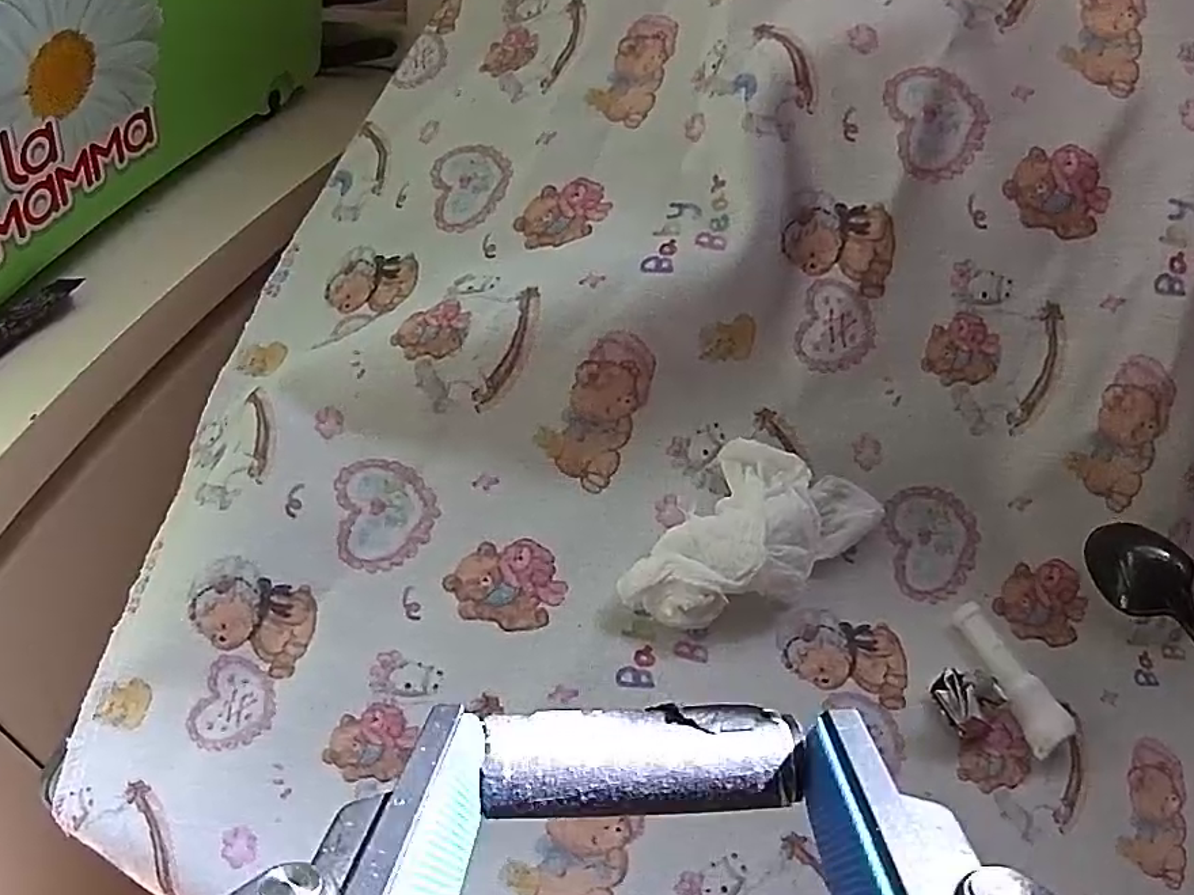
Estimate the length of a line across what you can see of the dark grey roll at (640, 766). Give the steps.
Actual span ≈ 1.6 cm
Opposite edges: (639, 711), (642, 816)
Span in pixels = √((642 - 639)² + (816 - 711)²) = 105 px
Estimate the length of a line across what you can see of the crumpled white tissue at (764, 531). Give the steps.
Actual span ≈ 5.9 cm
Opposite edges: (686, 631), (812, 471)
Span in pixels = √((812 - 686)² + (631 - 471)²) = 204 px
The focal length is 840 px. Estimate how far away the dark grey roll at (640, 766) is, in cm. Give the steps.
Distance from the camera = focal length × actual span / span in pixels = 840 × 1.6 / 105 = 12.8 cm
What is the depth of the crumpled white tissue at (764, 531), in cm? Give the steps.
Distance from the camera = focal length × actual span / span in pixels = 840 × 5.9 / 204 = 24.3 cm
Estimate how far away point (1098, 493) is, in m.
0.236
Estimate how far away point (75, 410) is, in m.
0.253
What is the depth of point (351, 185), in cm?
29.9
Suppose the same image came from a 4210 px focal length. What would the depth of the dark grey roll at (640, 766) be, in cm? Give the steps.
Distance from the camera = focal length × actual span / span in pixels = 4210 × 1.6 / 105 = 64.2 cm
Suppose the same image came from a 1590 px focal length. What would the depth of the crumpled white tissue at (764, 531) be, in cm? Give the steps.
Distance from the camera = focal length × actual span / span in pixels = 1590 × 5.9 / 204 = 46.0 cm
